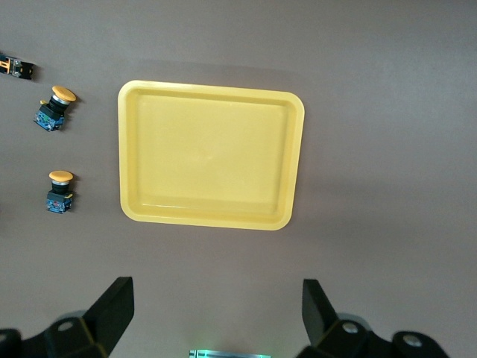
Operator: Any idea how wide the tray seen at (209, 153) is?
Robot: 336 millimetres
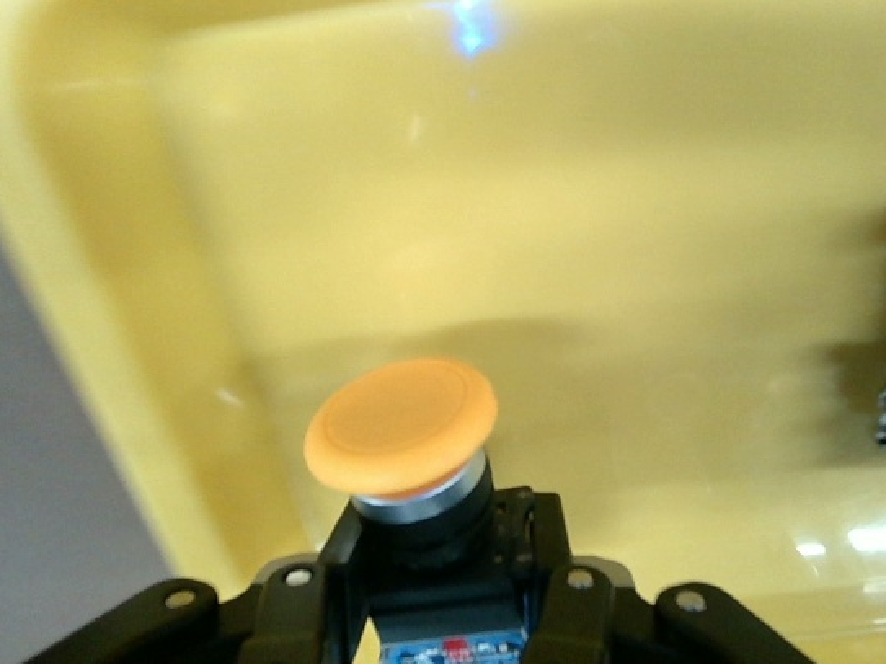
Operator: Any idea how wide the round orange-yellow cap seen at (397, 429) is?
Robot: 39 millimetres
